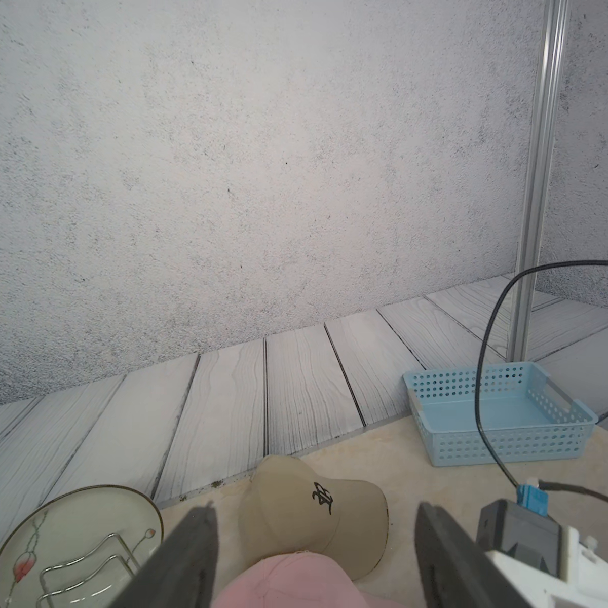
(1) What movement along the gripper's own three axes takes its tips to the pink cap at pixel x=299, y=579?
Solution: 7 mm left, then 316 mm down, then 152 mm forward
(2) Does the TCP fall short of the tan baseball cap at pixel x=302, y=511 after 200 mm along its heading?
Solution: Yes
(3) How far to the side of the end effector does the tan baseball cap at pixel x=302, y=511 lie?
Solution: 5 mm left
